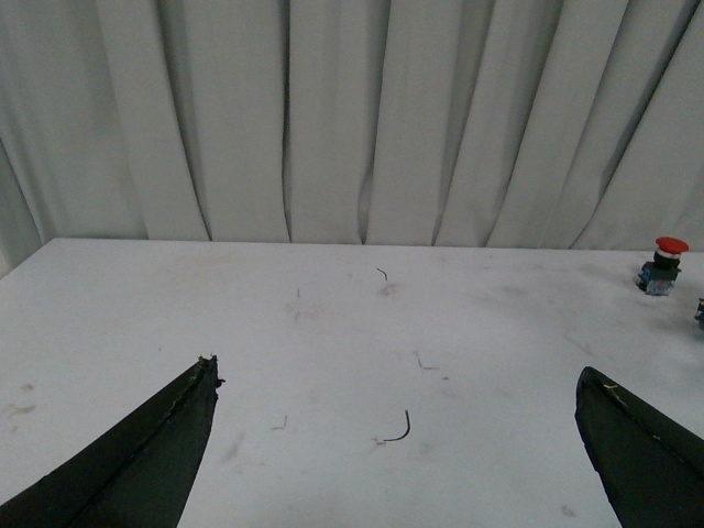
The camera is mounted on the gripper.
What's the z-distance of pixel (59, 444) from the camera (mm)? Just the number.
371

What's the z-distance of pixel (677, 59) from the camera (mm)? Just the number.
532

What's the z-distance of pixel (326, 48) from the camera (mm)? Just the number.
519

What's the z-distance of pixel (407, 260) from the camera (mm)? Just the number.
663

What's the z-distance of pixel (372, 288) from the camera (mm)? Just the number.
595

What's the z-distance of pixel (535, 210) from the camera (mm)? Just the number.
655

